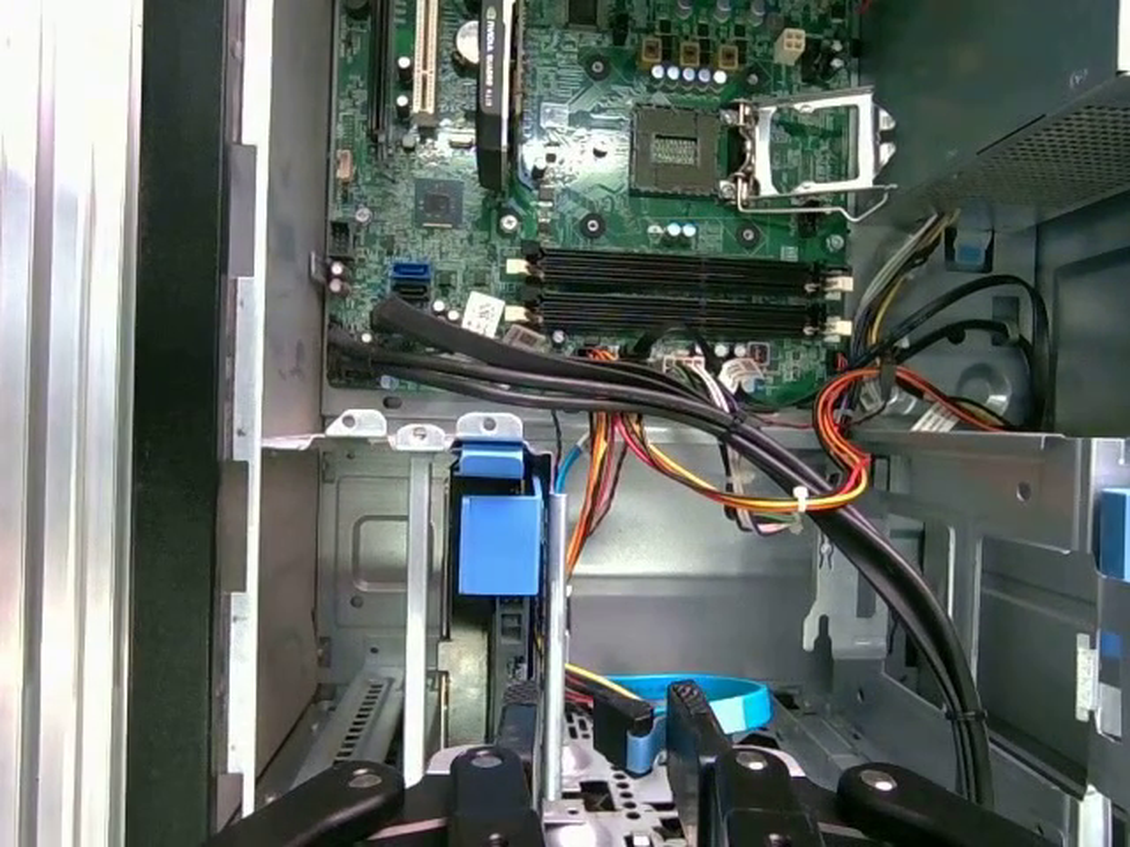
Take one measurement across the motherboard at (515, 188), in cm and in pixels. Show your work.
Physical size ≈ 22.8 cm
Edge pixels: (331, 180), (820, 202)
Apparent size = √((820 − 331)² + (202 − 180)²) = 489 px
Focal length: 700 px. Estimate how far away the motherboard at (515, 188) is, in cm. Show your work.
Depth = focal length × physical size ÷ apparent size = 700 × 22.8 ÷ 489 = 32.6 cm
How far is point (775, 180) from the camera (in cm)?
33.2
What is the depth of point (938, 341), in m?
0.35
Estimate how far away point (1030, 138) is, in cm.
24.7
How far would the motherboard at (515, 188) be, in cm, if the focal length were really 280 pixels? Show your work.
Depth = focal length × physical size ÷ apparent size = 280 × 22.8 ÷ 489 = 13.1 cm
